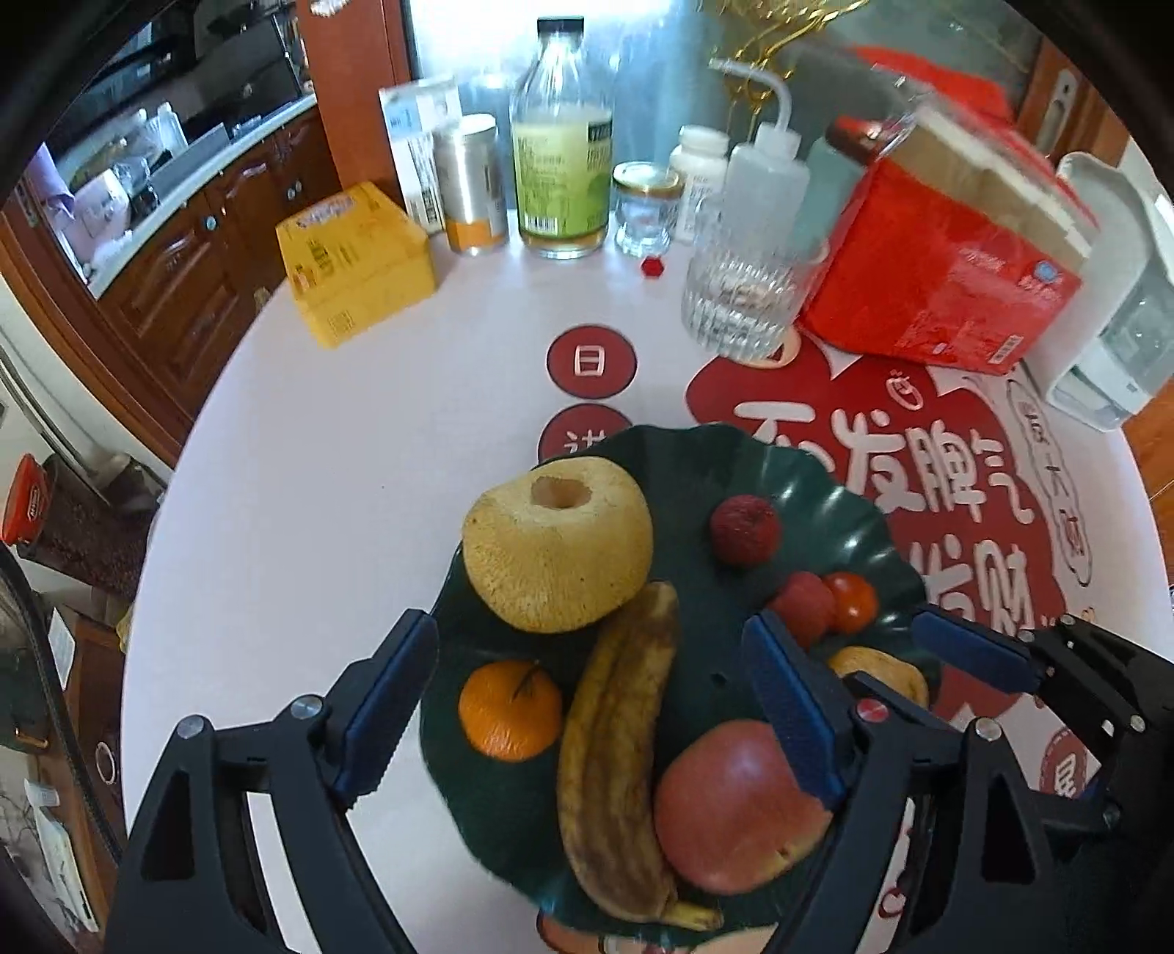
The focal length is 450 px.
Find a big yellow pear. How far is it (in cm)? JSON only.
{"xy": [558, 561], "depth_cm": 14.3}
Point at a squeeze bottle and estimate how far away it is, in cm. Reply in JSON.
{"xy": [767, 176], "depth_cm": 24.1}
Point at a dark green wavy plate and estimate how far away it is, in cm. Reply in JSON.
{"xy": [807, 484], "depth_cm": 21.0}
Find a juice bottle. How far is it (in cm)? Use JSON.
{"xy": [561, 147], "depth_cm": 23.0}
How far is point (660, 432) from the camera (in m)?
0.215
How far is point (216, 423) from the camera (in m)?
0.251
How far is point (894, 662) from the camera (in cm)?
14.3
